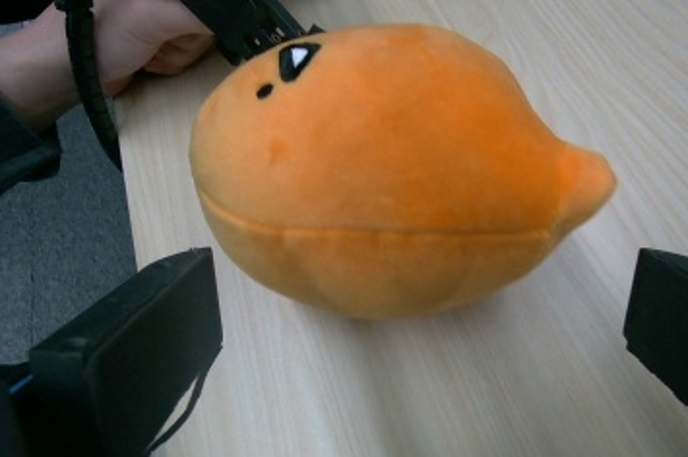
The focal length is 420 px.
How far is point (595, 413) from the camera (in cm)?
18.7
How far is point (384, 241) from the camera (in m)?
0.13
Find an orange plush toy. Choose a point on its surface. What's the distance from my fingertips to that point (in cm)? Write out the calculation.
Where the fingertips would meet: at (418, 256), depth ≈ 11.2 cm
Orange plush toy: at (396, 188), depth ≈ 12.4 cm
Forward = object depth − fingertip depth = 12.4 − 11.2 = 1.2 cm
Right of the fingertips ≈ -0.6 cm
Down from the fingertips ≈ -1.9 cm
Total distance = √(forward² + right² + down²) = √(1.2² + (-0.6)² + (-1.9)²) = 2.3 cm
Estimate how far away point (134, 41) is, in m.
0.23
